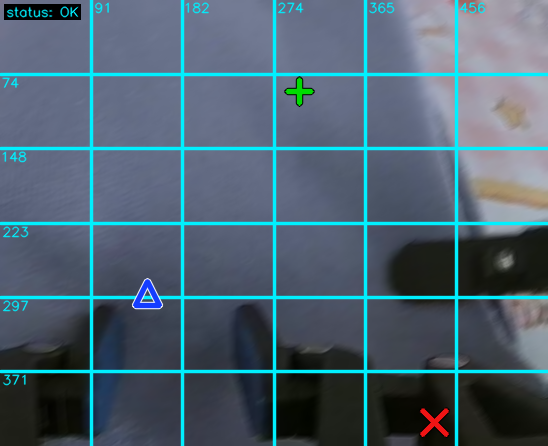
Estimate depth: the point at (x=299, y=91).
around 0.206 meters
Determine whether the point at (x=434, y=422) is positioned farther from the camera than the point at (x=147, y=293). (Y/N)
N
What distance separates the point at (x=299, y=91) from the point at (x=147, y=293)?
around 0.091 meters
